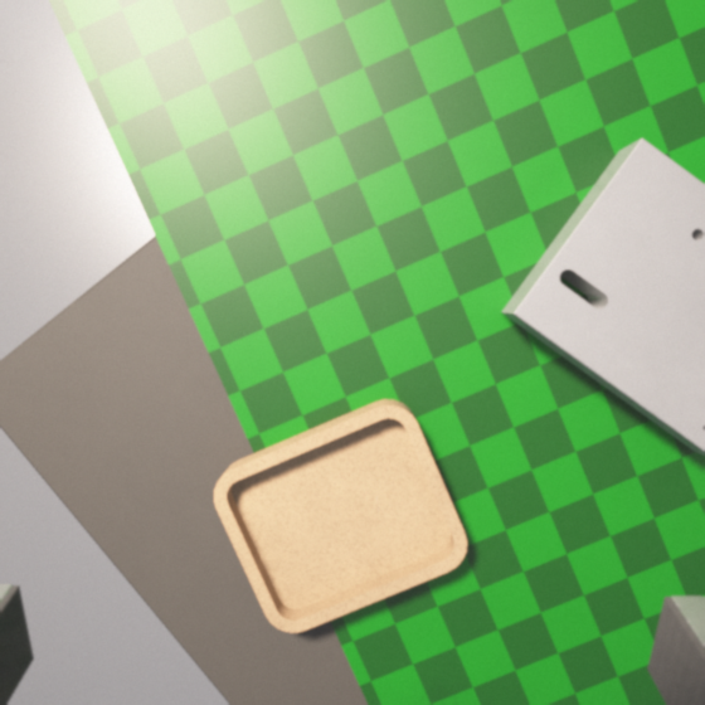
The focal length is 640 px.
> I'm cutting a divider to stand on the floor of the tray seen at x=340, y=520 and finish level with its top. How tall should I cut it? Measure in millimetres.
12 mm.
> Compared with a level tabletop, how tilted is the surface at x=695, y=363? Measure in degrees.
0°.
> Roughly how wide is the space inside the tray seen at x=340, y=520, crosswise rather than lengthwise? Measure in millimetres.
77 mm.
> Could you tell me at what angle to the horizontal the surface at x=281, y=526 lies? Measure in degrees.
0°.
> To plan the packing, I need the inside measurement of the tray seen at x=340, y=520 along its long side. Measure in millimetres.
95 mm.
